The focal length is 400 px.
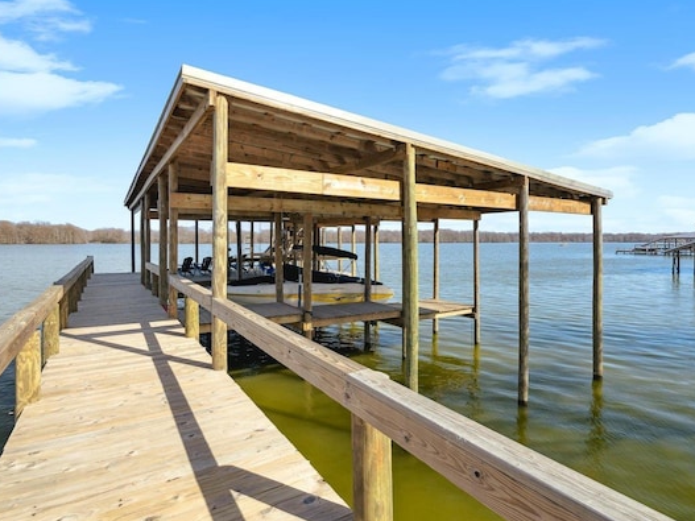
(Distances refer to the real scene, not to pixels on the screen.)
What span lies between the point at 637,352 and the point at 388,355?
24.3ft

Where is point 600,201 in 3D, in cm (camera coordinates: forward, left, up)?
(1018, -644, 152)

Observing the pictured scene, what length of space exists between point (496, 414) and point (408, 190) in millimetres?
4721

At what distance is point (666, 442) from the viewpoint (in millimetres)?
6829

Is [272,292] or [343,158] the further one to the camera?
[272,292]

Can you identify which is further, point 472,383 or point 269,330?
point 472,383

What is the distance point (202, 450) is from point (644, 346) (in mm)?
14333

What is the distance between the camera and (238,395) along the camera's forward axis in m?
4.14

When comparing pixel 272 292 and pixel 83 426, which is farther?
pixel 272 292

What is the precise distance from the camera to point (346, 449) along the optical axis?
6331mm

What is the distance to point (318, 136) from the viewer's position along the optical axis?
6757mm

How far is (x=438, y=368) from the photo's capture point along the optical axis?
34.9 feet

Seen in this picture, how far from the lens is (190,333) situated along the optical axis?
6.32 meters

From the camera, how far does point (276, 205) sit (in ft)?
25.7

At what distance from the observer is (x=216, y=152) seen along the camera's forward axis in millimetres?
4834

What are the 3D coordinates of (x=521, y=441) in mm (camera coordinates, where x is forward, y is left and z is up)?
(6883, -2981, -3096)

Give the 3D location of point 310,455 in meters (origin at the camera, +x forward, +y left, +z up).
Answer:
(6.14, 0.58, -3.01)

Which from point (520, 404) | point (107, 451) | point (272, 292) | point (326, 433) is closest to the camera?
point (107, 451)

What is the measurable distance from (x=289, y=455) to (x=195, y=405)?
135cm

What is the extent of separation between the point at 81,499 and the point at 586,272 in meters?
45.7

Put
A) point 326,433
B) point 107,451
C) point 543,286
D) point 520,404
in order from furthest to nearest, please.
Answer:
point 543,286 > point 520,404 > point 326,433 > point 107,451

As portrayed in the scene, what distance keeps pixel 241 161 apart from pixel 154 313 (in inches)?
154

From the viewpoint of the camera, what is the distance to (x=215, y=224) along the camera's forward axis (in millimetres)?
4859
